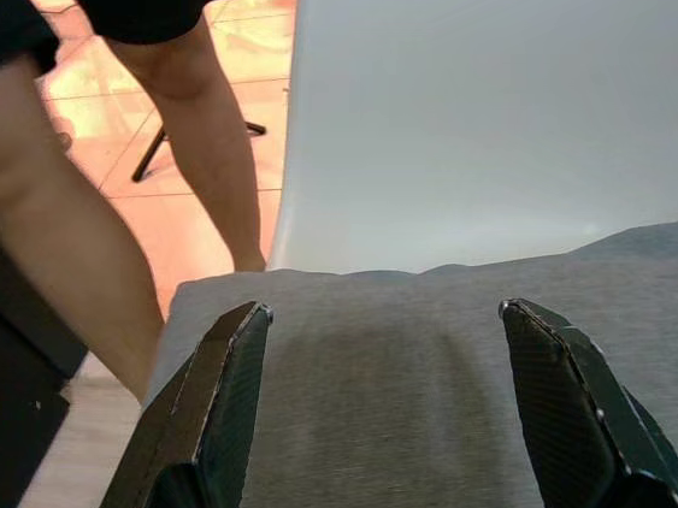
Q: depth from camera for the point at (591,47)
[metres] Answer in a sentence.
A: The camera sees the point at (591,47) at a depth of 0.282 m.
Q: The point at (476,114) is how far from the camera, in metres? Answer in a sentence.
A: The point at (476,114) appears at a camera distance of 0.314 m.
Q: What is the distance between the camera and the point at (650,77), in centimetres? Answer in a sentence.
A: The z-distance from the camera to the point at (650,77) is 28.1 cm.
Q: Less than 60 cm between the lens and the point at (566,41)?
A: Yes.
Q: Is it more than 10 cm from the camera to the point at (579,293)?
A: Yes.
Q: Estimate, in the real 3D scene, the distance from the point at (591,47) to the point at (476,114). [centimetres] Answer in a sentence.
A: distance from the point at (591,47) to the point at (476,114) is roughly 7.5 cm
